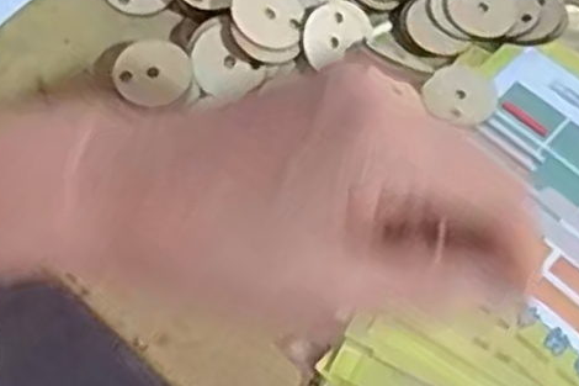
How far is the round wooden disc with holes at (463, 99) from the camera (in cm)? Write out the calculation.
Opposite edges: (430, 76), (489, 116)
True size ≈ 3.4 cm
Size in the image = √((489 − 430)² + (116 − 76)²) = 71 px
Focal length ≈ 890 px
Depth = focal length × true size ÷ size in the image = 890 × 3.4 ÷ 71 = 42.6 cm
